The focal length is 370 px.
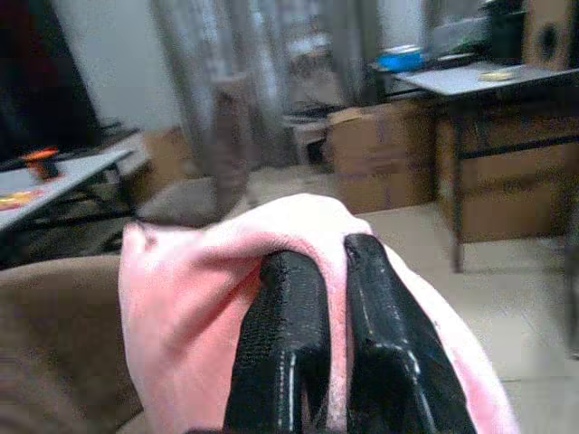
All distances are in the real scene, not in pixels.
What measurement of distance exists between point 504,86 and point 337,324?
1.273 meters

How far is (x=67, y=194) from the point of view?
1038mm

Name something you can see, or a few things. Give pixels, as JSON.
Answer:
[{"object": "desk", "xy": [479, 80]}]

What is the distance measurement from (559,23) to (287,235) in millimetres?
1396

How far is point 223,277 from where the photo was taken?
0.104 m

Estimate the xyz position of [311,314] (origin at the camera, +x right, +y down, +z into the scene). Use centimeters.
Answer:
(0.3, 1.7, 6.5)

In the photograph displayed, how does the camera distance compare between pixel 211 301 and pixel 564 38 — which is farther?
pixel 564 38

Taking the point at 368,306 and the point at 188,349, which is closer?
the point at 368,306

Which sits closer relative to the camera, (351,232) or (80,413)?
(351,232)

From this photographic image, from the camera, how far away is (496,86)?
1105 mm

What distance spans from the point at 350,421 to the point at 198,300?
0.185ft

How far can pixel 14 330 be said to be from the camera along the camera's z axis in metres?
0.626

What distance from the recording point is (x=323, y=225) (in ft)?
0.281

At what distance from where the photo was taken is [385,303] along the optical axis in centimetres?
6.5

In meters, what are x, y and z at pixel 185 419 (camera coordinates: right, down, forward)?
(-0.032, 0.061, 0.110)

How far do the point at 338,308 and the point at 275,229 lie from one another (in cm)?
2.4

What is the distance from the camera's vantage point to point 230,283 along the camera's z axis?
4.10 inches

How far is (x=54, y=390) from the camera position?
63.9 cm
